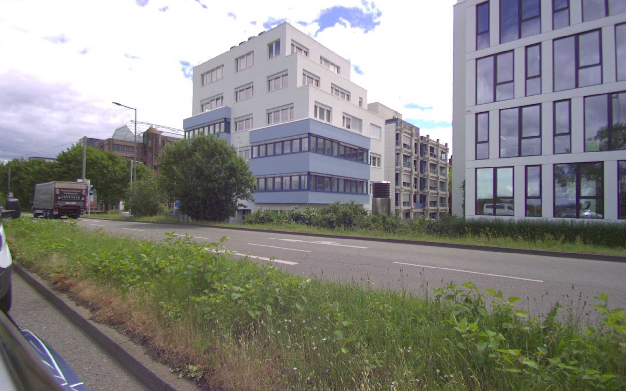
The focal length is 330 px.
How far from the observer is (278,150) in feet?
132

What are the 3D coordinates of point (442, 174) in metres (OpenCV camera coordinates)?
(31.15, -4.45, 75.61)

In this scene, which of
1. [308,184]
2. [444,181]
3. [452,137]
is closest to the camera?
[452,137]

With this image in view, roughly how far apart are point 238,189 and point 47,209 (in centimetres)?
2285

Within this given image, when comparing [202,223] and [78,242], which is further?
[202,223]

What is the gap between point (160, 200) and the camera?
28.2 metres

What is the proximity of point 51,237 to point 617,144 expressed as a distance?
2472 cm

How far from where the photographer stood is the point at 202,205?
70.0 ft

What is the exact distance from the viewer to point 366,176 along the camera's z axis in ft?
128

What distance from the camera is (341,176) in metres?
35.0

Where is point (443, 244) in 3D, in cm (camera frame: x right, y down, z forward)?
(440, 157, 1058)

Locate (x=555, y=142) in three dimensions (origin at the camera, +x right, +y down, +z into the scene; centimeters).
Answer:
(1398, -284, 1839)

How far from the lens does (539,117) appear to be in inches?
742

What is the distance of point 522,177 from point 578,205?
302 centimetres

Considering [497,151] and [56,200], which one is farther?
[56,200]

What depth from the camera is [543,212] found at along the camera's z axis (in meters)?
18.7

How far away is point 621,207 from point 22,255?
2419 cm

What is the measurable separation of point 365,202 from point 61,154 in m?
69.0

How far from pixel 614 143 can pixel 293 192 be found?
2320 centimetres

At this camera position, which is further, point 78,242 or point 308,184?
point 308,184

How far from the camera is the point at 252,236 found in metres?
14.7

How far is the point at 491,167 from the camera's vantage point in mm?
20441

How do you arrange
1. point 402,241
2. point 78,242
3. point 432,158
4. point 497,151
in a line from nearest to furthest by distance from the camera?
point 78,242 → point 402,241 → point 497,151 → point 432,158
